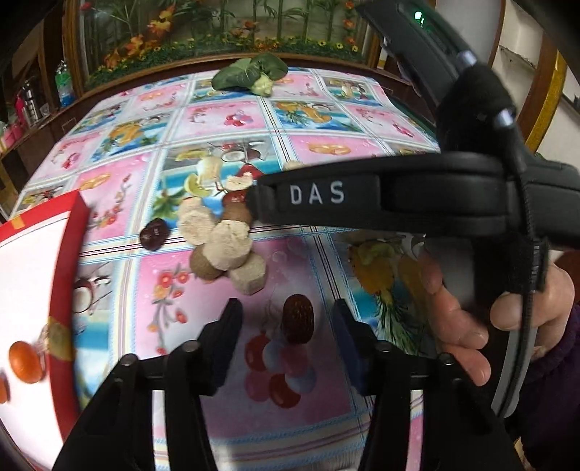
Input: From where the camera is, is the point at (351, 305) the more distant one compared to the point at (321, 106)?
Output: No.
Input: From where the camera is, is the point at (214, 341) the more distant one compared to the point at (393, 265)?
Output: No.
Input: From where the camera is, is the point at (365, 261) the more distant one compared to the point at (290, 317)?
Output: Yes.
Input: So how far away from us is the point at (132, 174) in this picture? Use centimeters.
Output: Approx. 19.3 centimetres.
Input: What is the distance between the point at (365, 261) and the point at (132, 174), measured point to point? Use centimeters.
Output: Approx. 24.6 centimetres.
